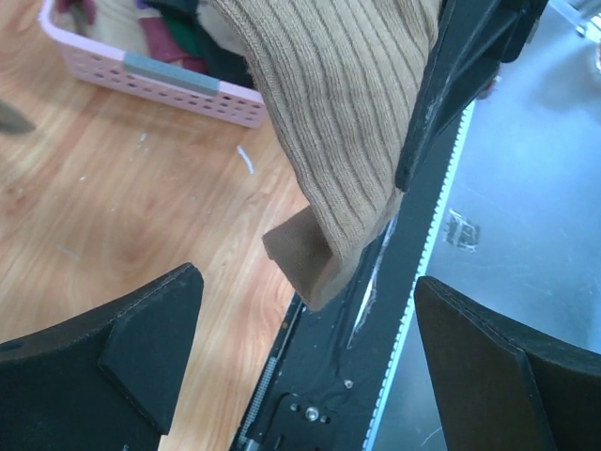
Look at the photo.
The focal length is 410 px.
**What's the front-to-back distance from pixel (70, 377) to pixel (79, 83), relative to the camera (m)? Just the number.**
0.331

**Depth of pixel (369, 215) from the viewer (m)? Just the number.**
0.128

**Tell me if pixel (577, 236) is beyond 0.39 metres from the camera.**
Yes

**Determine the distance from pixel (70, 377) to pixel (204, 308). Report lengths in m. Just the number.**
0.336

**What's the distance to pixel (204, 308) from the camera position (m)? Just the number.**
0.398

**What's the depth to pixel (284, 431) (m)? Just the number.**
0.394

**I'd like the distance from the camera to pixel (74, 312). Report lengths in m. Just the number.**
0.358

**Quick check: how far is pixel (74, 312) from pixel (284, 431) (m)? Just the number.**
0.225

